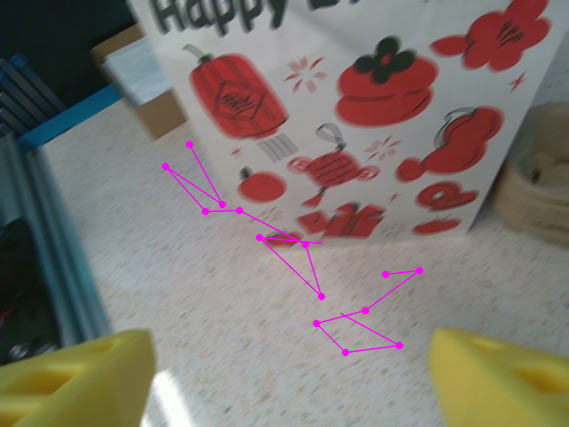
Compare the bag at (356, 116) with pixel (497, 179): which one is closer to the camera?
The bag at (356, 116)
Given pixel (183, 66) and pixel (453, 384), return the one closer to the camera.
Pixel (453, 384)
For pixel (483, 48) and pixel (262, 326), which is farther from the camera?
Pixel (262, 326)
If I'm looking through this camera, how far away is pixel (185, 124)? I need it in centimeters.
About 50.3 cm
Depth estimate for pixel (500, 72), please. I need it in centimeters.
About 18.9 cm
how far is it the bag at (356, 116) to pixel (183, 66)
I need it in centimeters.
About 10.3 cm
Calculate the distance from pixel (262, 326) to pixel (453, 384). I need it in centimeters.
About 26.1 cm
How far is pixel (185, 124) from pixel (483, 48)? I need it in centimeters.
About 41.2 cm
